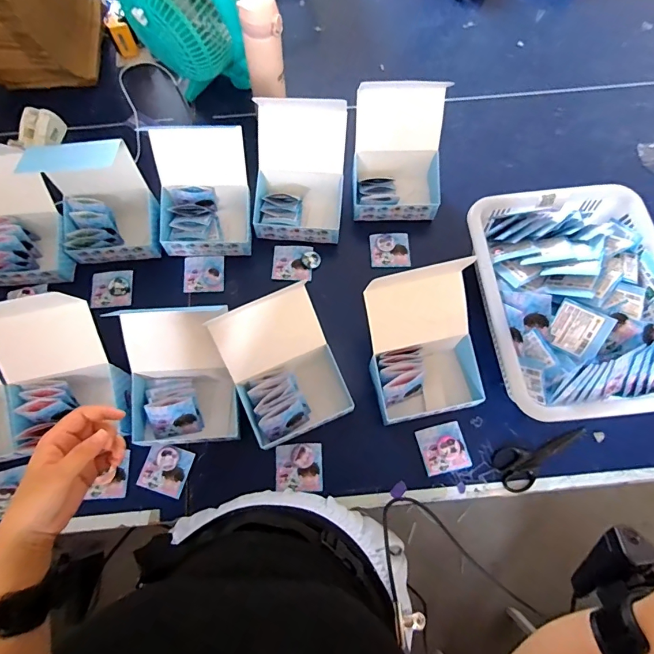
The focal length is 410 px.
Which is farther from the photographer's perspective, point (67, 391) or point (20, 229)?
point (20, 229)

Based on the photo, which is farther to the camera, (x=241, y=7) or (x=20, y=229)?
(x=20, y=229)

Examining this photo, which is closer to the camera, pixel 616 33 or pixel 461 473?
pixel 461 473

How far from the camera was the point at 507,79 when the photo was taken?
2.905 feet

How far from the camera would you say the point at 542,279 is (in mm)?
605

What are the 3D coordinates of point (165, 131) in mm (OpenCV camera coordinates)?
(-249, -300, 628)

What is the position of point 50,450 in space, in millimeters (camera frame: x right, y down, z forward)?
(-258, 116, 374)

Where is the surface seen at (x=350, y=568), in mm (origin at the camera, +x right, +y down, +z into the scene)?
(23, 239, 403)

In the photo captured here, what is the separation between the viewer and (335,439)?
62.8cm

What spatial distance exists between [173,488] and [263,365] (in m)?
0.229

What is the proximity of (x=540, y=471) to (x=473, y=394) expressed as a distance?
15.1cm

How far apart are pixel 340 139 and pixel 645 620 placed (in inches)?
26.32

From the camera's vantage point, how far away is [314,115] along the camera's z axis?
2.156ft

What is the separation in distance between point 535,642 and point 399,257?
1.792ft

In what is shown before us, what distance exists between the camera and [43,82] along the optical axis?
0.854 metres

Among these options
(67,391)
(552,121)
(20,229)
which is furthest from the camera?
(552,121)

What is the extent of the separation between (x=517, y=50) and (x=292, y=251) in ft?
2.260

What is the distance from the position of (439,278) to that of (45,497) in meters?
0.512

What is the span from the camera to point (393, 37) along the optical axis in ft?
2.986

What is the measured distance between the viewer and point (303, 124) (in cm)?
66.7

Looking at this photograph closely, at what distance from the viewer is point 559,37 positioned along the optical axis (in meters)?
0.929

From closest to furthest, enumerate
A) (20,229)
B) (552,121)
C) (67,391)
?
(67,391) → (20,229) → (552,121)

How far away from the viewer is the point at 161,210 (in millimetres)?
698
